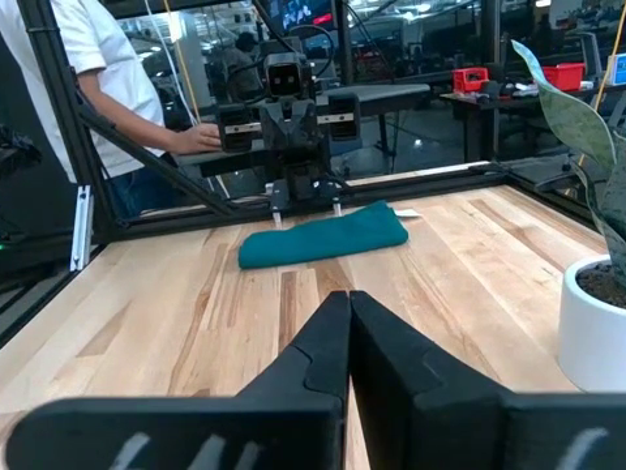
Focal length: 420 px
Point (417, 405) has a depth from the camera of 6 cm.
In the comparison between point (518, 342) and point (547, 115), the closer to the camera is point (547, 115).
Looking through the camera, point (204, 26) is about 340 cm away.
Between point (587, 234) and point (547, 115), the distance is 35 cm.
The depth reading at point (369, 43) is 364 cm.
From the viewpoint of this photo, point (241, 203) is 79 cm away.
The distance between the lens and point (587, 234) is 53 cm.
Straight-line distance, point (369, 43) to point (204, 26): 139 cm.
